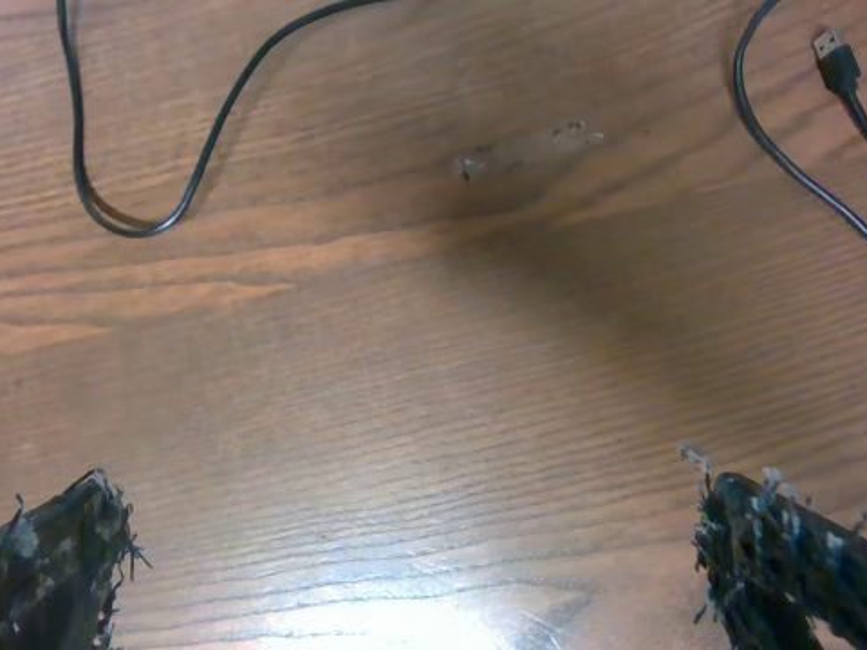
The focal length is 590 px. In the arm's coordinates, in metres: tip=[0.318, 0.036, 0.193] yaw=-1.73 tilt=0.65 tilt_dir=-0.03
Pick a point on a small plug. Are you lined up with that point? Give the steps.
Small plug: pixel (840, 71)
Spot straight below the gripper: (436, 479)
Offset right in the image ≈ 0.209 m
Offset up in the image ≈ 0.204 m
Image right, in the arm's axes = (cos(yaw), sin(yaw)) = (cos(-1.73), sin(-1.73)) = (-0.159, -0.987)
Image up, in the arm's axes = (-sin(yaw), cos(yaw)) = (0.987, -0.159)
Move = offset right × image right + offset up × image up = 0.209 × (-0.159, -0.987) + 0.204 × (0.987, -0.159) = (0.168, -0.239) m
New position = tip + move = (0.318, 0.036) + (0.168, -0.239) = (0.486, -0.203) m
Distance to move = √(0.168² + (-0.239)²) = 0.292 m
Lined up (within 0.02 m)? 0.292 ≥ 0.02, so no
